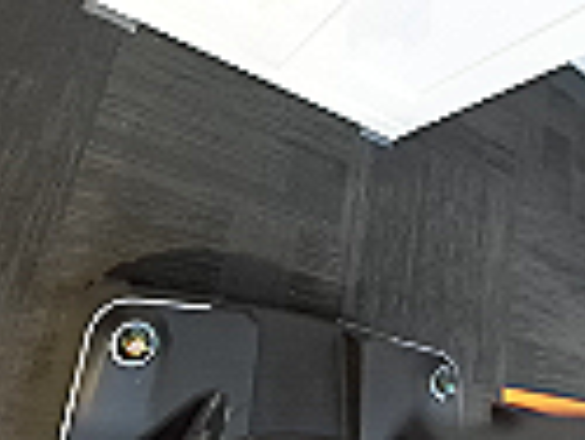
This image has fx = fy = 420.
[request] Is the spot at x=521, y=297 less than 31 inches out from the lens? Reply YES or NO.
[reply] NO
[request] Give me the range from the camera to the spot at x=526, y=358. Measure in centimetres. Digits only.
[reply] 131.4
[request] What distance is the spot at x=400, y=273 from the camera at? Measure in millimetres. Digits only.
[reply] 1124
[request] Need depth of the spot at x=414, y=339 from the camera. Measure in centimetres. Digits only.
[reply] 110.9
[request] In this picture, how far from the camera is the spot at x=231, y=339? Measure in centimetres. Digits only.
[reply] 57.8
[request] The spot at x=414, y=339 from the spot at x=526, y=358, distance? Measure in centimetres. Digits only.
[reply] 46.8
